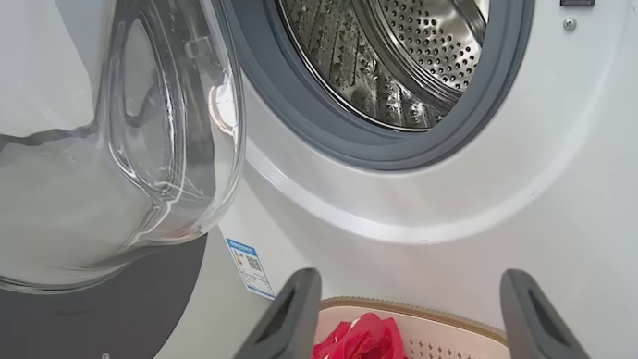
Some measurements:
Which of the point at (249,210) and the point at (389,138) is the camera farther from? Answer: point at (249,210)
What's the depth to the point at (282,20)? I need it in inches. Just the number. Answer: 23.7
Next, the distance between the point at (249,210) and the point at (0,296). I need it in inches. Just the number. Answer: 15.4
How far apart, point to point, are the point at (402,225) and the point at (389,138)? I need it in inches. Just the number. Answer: 3.9
